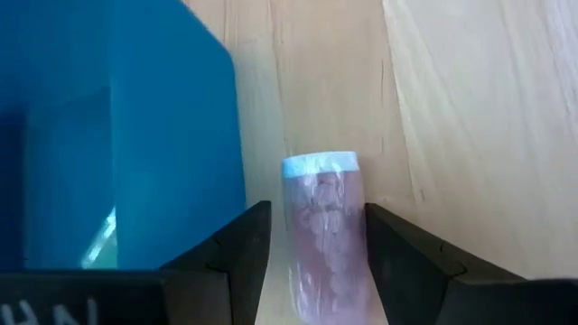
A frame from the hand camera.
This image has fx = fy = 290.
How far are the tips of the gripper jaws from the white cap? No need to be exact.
26 millimetres.
